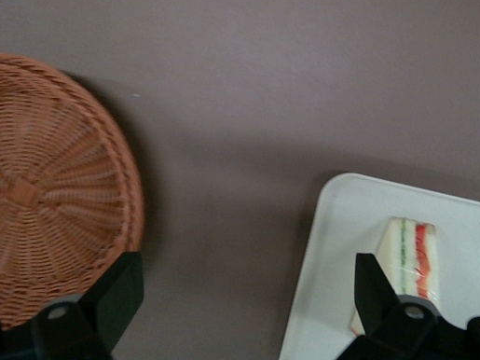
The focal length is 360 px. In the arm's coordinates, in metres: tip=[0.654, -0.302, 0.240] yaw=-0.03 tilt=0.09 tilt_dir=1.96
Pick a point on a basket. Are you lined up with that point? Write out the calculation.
Basket: at (61, 197)
Spot straight below the gripper: (273, 169)
Gap right in the image: about -0.232 m
Gap up in the image: about -0.025 m
Image right, in the arm's axes = (cos(yaw), sin(yaw)) = (cos(-0.03), sin(-0.03)) = (1.000, -0.030)
Image up, in the arm's axes = (-sin(yaw), cos(yaw)) = (0.030, 1.000)
Move = gap right * image right + gap up * image up = -0.232 * (1.000, -0.030) + (-0.025) * (0.030, 1.000) = (-0.233, -0.018) m
Goal = tip + move = (0.654, -0.302) + (-0.233, -0.018) = (0.421, -0.320) m
Distance to move = sqrt((-0.233)^2 + (-0.018)^2) = 0.234 m
Lined up (within 0.02 m)? 0.234 >= 0.02, so no
